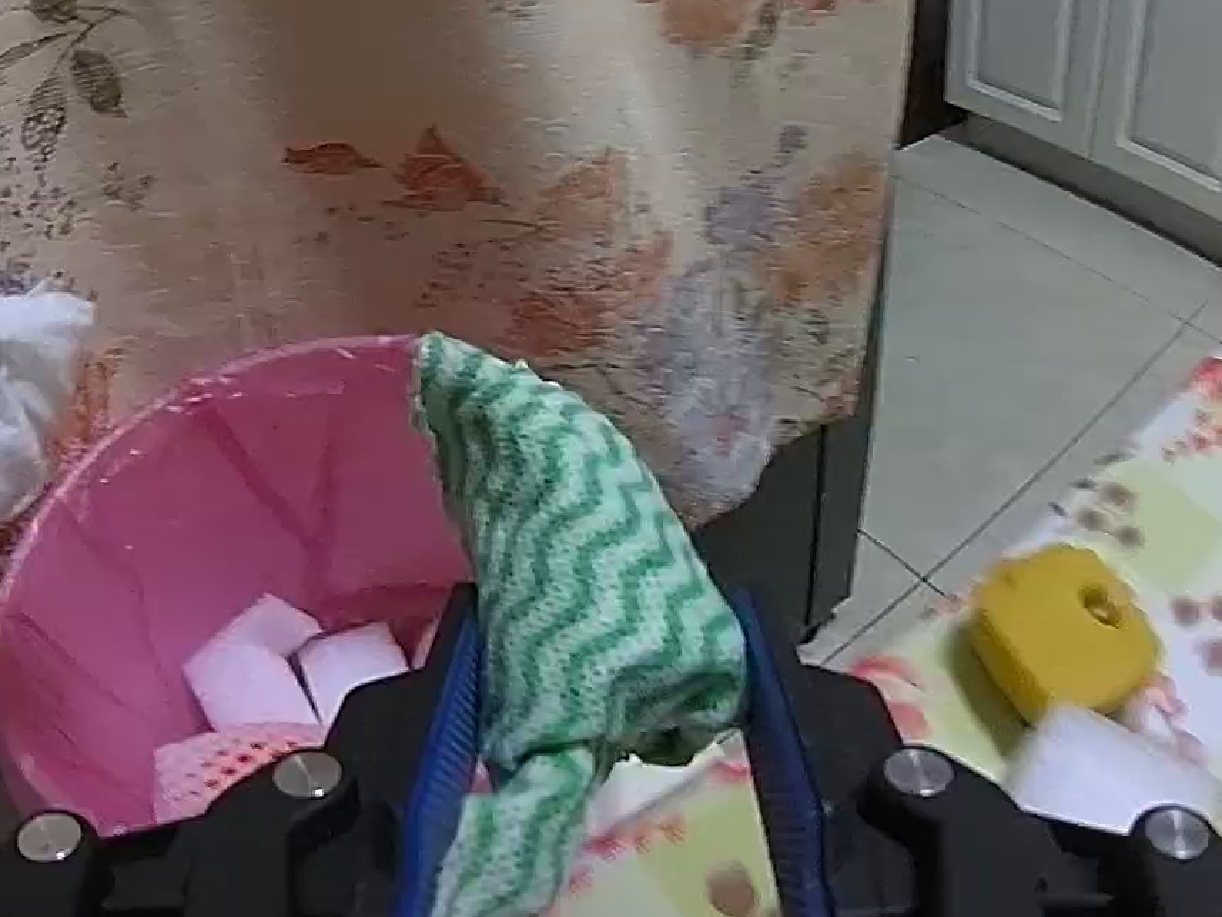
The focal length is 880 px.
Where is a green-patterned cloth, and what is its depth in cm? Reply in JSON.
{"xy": [586, 583], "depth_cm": 10.8}
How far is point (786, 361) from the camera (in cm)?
60.7
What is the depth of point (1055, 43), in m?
1.505
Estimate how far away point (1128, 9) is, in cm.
131.9
